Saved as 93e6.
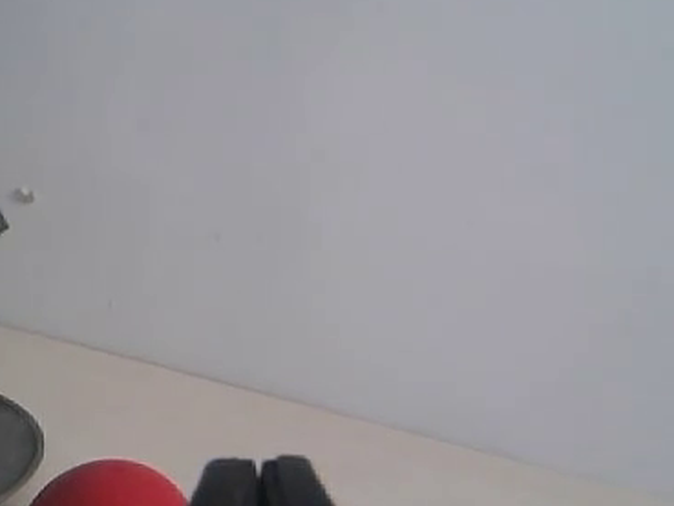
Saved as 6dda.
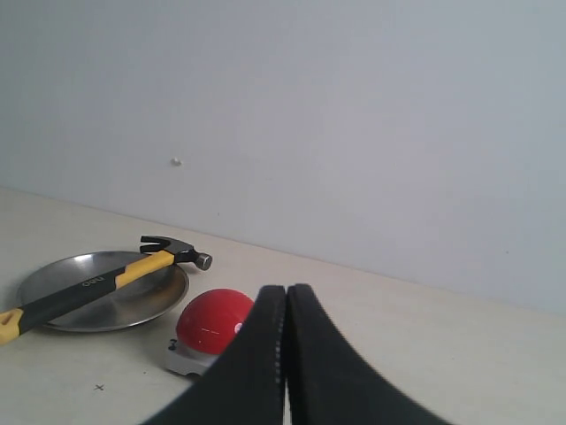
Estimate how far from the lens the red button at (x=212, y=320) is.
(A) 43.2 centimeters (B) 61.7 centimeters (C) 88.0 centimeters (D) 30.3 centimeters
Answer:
(A)
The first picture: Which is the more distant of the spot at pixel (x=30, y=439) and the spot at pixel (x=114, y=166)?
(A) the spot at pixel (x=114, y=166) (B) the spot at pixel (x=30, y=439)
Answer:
(A)
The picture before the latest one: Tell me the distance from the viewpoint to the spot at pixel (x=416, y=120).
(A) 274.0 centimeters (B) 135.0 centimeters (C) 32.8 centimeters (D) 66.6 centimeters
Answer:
(D)
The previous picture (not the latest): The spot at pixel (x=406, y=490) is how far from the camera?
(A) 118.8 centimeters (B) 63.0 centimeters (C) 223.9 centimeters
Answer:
(B)
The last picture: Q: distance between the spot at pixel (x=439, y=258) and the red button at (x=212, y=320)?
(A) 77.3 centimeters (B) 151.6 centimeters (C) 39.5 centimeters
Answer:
(C)
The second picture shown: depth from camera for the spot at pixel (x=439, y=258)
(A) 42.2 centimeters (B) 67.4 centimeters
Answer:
(B)
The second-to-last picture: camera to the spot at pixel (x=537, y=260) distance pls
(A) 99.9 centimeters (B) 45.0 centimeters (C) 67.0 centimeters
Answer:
(C)
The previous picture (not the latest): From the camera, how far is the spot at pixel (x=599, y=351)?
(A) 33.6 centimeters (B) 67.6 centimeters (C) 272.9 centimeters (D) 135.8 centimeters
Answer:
(B)
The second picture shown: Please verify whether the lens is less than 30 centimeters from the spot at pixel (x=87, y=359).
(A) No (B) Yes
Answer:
(A)
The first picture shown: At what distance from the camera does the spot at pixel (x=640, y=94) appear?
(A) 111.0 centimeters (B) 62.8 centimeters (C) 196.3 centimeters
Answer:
(B)
